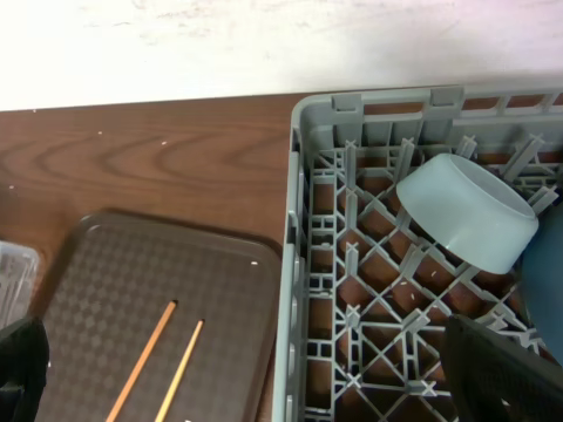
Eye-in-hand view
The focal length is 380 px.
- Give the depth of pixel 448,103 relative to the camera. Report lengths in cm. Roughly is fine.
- 39 centimeters
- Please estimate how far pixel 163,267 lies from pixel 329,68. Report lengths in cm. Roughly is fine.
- 32 centimeters
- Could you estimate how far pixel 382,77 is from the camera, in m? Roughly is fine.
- 0.50 meters
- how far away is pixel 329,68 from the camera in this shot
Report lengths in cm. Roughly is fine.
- 49 centimeters
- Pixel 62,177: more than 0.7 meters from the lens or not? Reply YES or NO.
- NO
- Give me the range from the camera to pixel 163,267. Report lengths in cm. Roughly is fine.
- 45 centimeters
